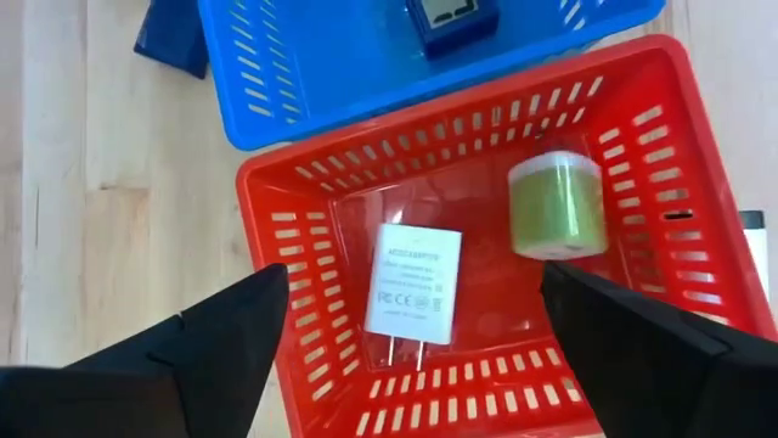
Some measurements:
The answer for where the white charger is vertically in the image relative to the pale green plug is down.
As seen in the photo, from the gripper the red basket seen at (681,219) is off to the right.
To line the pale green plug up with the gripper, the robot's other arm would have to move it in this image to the left.
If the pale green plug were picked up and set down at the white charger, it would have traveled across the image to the left.
